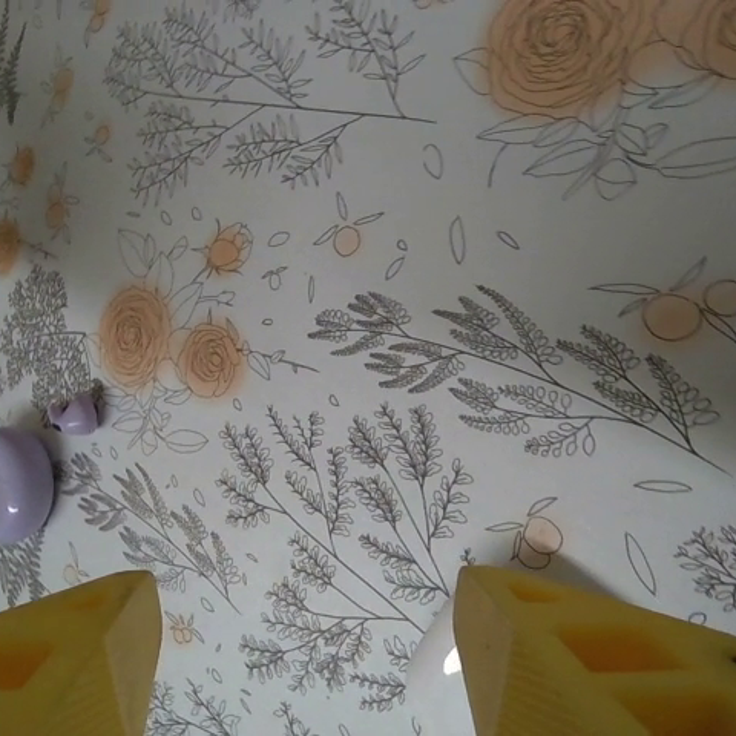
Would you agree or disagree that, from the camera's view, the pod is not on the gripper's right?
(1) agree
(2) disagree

1

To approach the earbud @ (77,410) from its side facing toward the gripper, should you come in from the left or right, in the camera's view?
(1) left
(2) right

2

